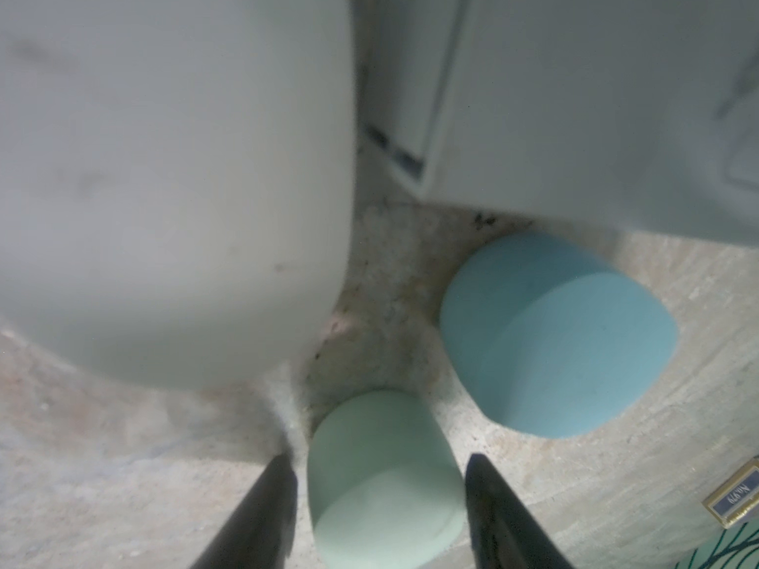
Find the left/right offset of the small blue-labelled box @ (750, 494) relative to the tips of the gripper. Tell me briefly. Around 28.3 centimetres right.
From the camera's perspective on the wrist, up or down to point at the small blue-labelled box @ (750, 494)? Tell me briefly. Should be down.
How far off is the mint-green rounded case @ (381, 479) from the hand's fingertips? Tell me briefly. About 2.3 centimetres from the mint-green rounded case @ (381, 479).
